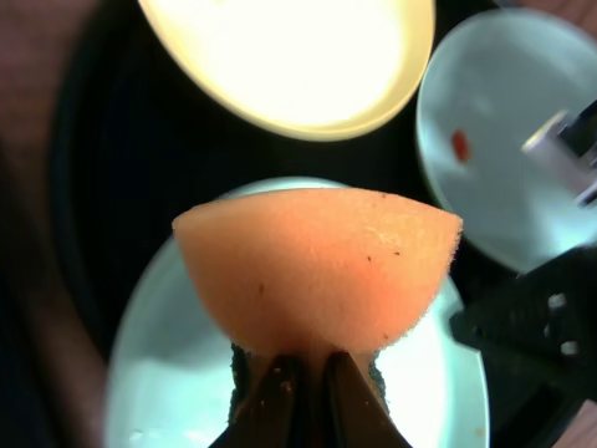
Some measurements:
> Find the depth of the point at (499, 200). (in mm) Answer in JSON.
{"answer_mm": 272}
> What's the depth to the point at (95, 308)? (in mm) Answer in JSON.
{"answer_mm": 167}
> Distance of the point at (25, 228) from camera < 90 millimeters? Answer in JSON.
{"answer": false}
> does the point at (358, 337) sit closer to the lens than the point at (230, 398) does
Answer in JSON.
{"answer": true}
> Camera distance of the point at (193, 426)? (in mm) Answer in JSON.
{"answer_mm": 169}
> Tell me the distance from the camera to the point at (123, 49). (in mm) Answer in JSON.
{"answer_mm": 202}
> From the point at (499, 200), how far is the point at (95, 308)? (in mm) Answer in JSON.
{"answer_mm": 250}
